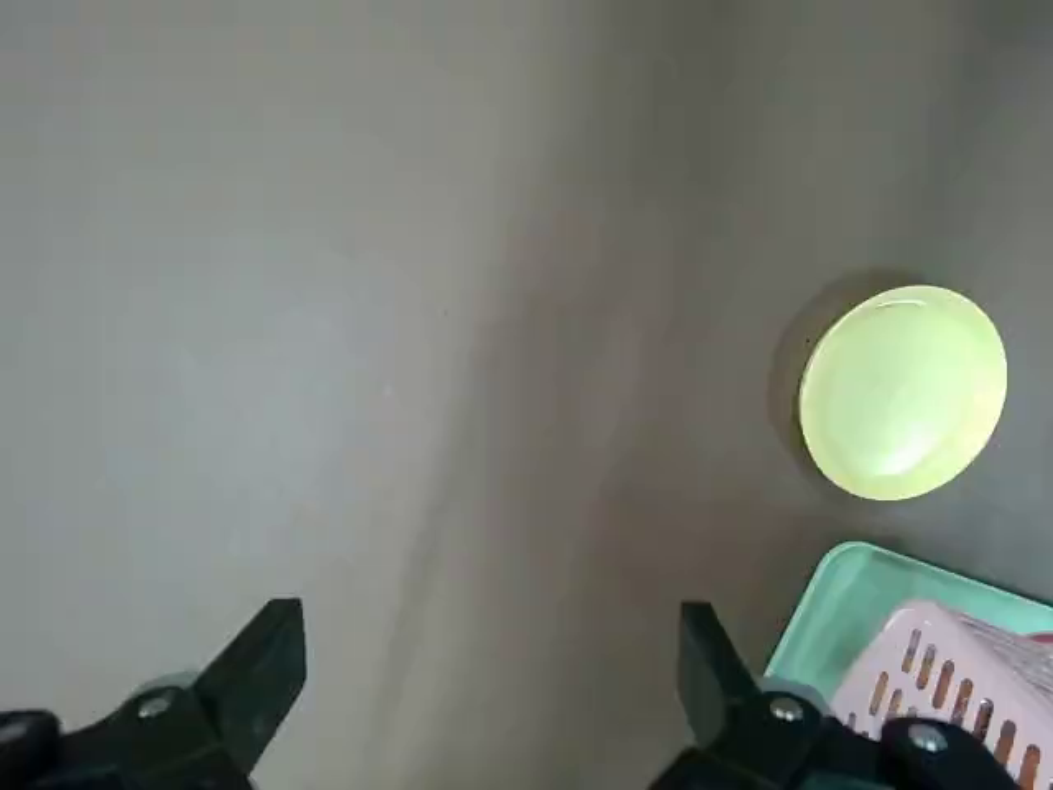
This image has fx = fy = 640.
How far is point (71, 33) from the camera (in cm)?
43.1
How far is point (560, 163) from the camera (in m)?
0.483
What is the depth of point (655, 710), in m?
0.598
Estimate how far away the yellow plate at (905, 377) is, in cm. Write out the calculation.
True size ≈ 18.3 cm
Edge pixels: (903, 288), (903, 497)
Apparent size = 497 - 288 = 209 px
Depth = focal length * true size / apparent size = 640 * 18.3 / 209 = 56.0 cm
